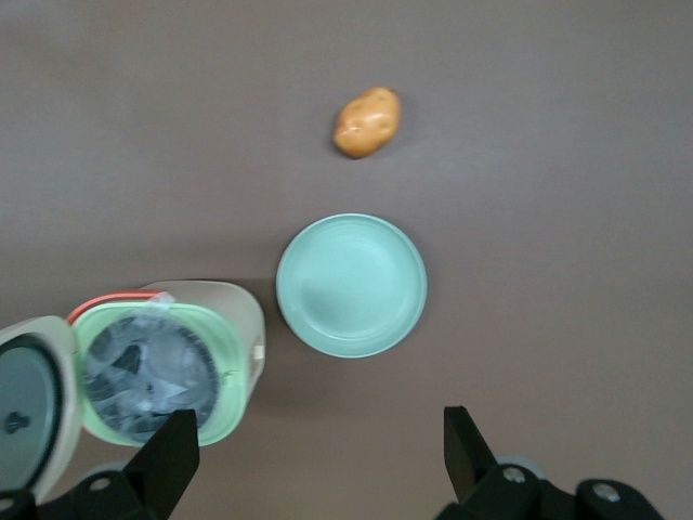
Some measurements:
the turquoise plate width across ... 8 inches
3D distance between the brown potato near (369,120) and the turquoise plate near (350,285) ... 9 inches
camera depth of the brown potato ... 20 inches
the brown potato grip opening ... 4 inches
